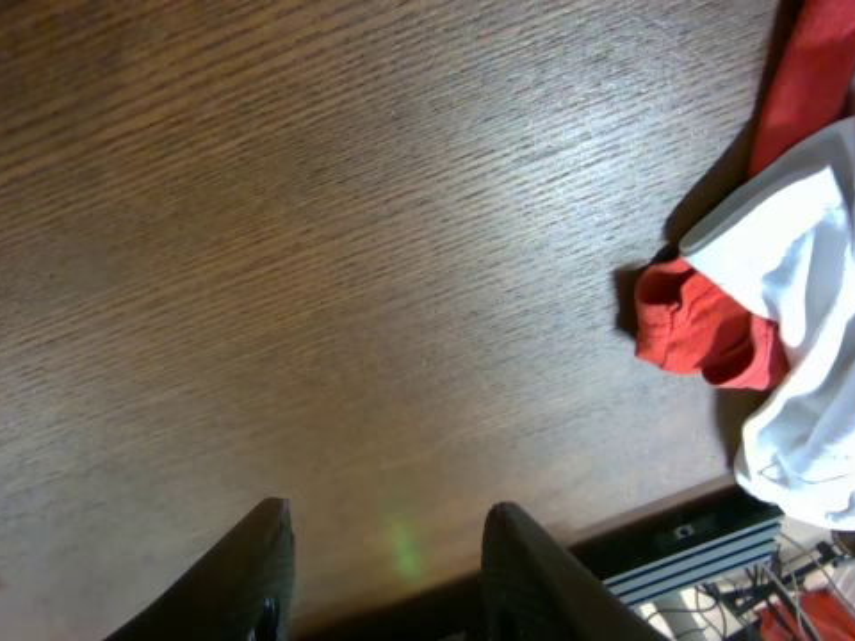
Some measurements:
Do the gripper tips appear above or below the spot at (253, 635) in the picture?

In the picture, the gripper tips are above the spot at (253, 635).

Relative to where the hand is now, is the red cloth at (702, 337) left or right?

I'd say right.

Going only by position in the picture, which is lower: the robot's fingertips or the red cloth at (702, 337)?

The robot's fingertips are lower in the picture.

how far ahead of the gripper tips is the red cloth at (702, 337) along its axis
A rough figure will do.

Roughly 11 centimeters ahead of the tips.

